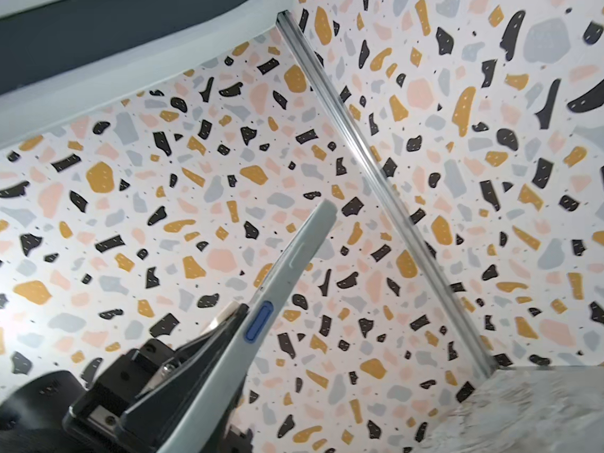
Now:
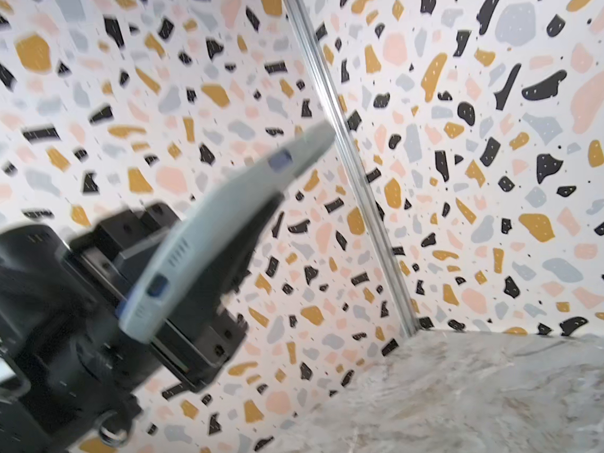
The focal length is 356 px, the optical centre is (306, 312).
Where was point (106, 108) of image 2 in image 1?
[160, 209]
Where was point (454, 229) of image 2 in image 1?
[517, 258]
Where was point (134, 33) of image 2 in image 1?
[178, 140]
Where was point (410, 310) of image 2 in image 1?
[482, 348]
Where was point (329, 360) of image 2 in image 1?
[398, 414]
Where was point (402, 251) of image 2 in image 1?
[461, 287]
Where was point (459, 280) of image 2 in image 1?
[533, 311]
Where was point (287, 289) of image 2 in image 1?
[343, 346]
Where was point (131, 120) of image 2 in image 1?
[182, 214]
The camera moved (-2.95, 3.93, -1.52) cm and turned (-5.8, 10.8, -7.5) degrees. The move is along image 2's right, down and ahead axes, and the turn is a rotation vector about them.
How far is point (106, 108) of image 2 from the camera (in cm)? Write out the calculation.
Match in image 1: (160, 209)
Lens distortion: small, but non-square pixels can throw off triangulation
Estimated depth ≈ 68.1 cm
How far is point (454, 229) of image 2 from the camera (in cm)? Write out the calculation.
Match in image 1: (517, 258)
Lens distortion: small, but non-square pixels can throw off triangulation
Estimated depth ≈ 74.3 cm
